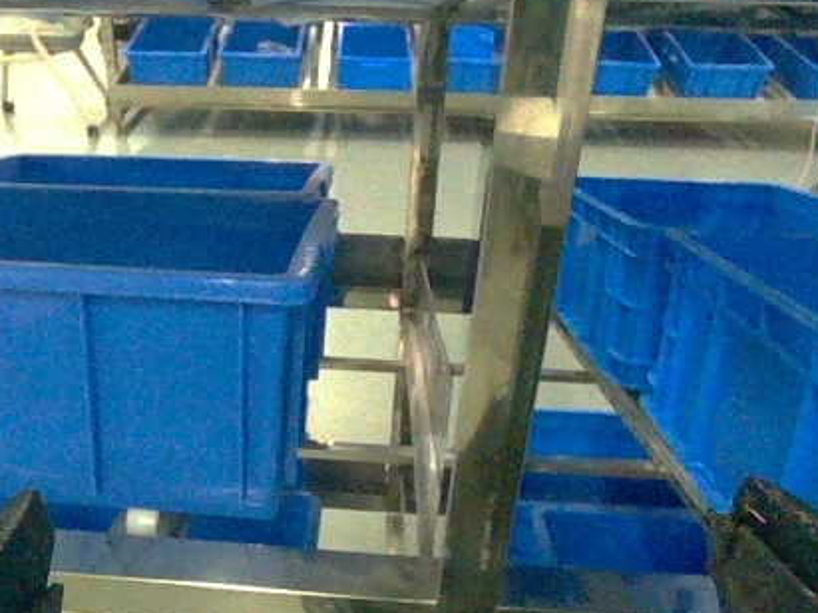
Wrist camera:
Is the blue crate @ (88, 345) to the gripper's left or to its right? left
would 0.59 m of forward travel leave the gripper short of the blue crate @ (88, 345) No
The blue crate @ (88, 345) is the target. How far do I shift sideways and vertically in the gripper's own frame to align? 0.152 m to the left; 0.188 m down
